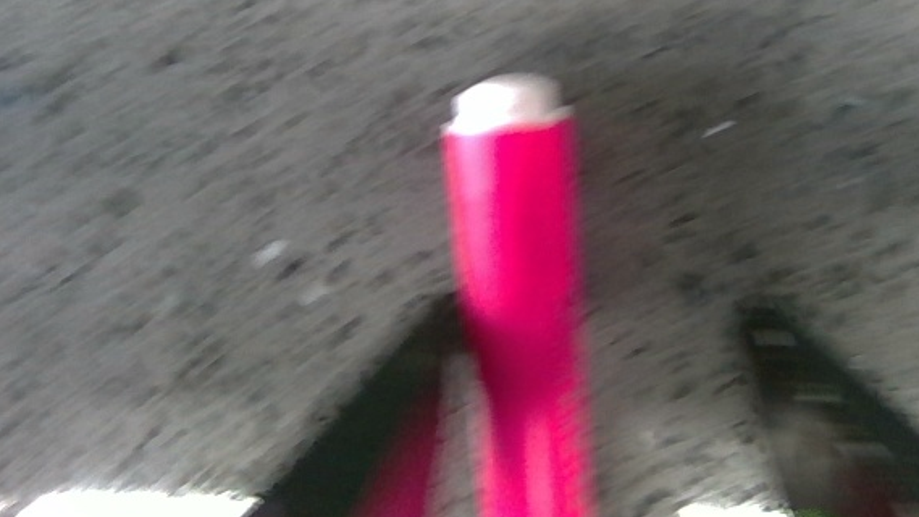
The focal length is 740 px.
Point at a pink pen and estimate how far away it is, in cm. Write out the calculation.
Position in the image: (509, 131)
Endpoints: (463, 312), (577, 304)
Span in pixels = sqrt((577 - 463)**2 + (312 - 304)**2) = 114 px
Actual span ~ 1.4 cm
Depth = focal length * actual span / span in pixels = 740 * 1.4 / 114 = 9.1 cm
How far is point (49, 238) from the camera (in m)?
0.115
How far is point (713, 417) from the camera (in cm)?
10.3
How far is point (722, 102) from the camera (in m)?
0.101
